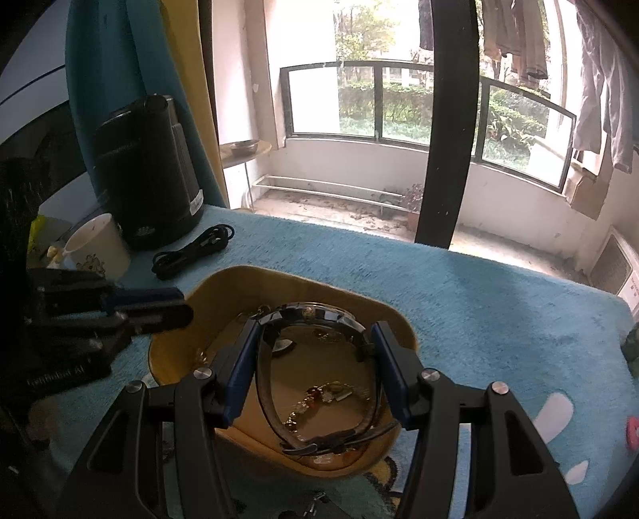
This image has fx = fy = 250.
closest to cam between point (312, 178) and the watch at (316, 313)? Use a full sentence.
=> Weighing point (312, 178) against the watch at (316, 313) for camera distance, the nearer is the watch at (316, 313).
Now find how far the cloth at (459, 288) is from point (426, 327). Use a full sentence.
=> As the crow flies, point (426, 327) to the cloth at (459, 288) is 65mm.
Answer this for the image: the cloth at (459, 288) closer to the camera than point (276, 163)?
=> yes
